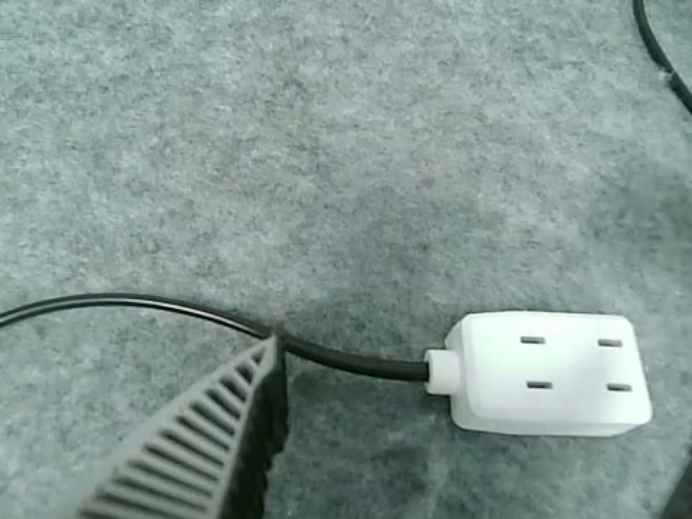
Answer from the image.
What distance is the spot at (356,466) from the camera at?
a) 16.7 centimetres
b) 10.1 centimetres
a
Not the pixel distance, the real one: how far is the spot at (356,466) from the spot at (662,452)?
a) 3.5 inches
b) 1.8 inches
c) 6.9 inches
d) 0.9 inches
a
